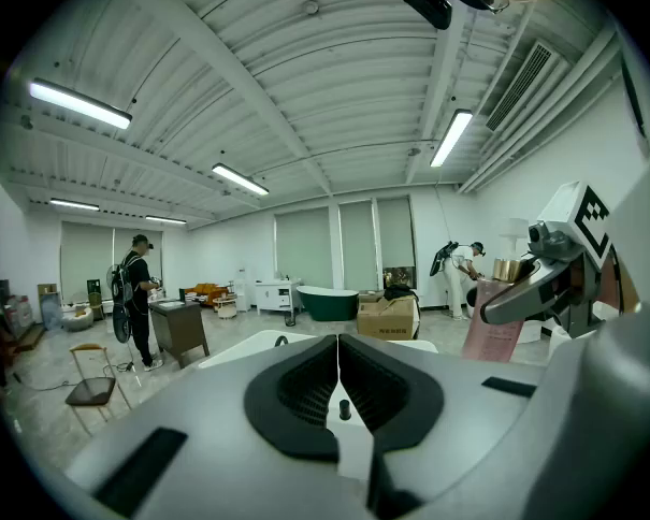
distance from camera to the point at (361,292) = 3.1 meters
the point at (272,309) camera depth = 4.0 meters
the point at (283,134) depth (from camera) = 1.5 meters
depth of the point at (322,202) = 3.8 meters
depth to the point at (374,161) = 2.5 meters
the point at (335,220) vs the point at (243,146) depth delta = 1.8 meters
